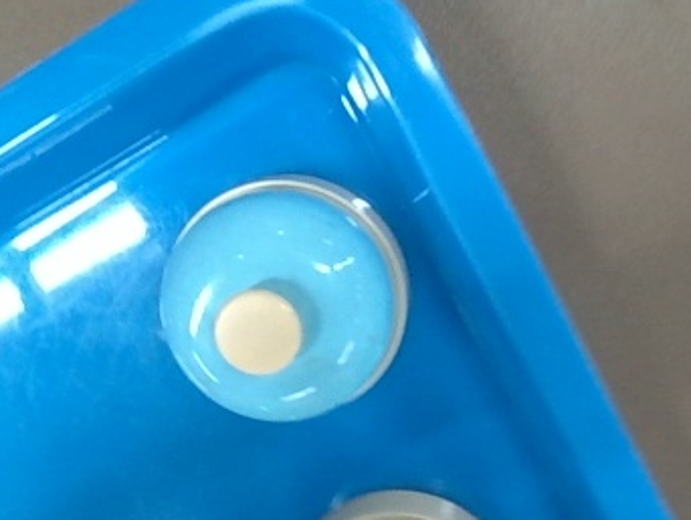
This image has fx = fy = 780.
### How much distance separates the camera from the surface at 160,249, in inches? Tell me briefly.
From the lens, the surface at 160,249 is about 8.7 inches away.

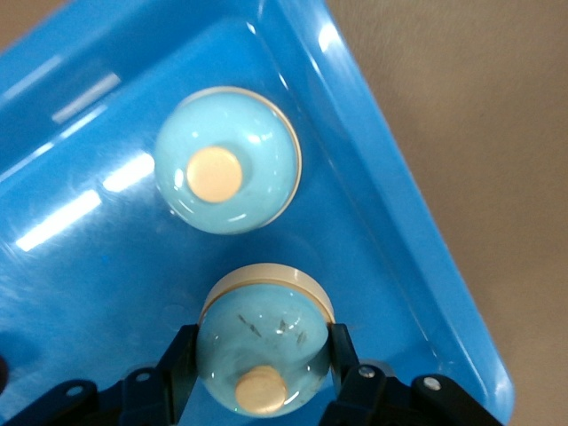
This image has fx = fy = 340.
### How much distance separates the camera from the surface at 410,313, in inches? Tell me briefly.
From the lens, the surface at 410,313 is about 7.2 inches away.

